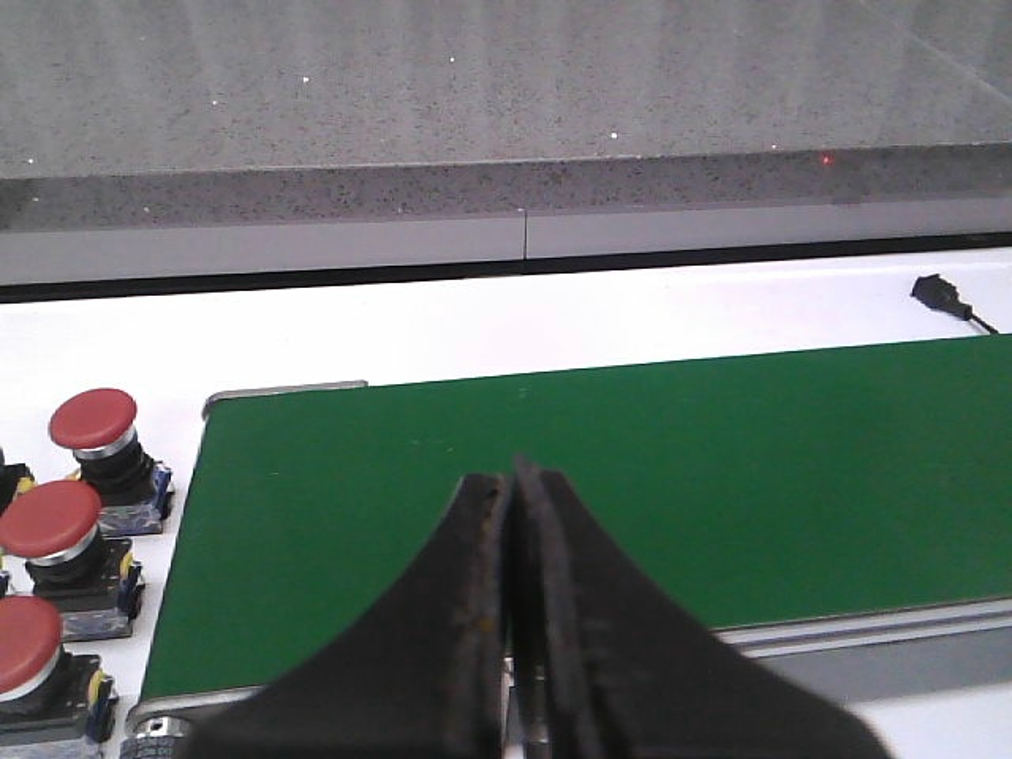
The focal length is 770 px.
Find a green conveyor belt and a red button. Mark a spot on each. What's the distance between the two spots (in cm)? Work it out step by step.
Green conveyor belt: at (810, 483), depth: about 34.3 cm
Red button: at (92, 419), depth: about 36.4 cm
Offset in the image plane: about 32.8 cm
Depth offset = 36.4 - 34.3 = 2.1 cm
Straight-line distance = sqrt(offset in the image plane^2 + depth offset^2) = sqrt(32.8^2 + 2.1^2) = 32.9 cm
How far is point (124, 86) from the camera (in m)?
0.60
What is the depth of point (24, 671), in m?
0.27
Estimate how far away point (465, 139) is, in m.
0.54
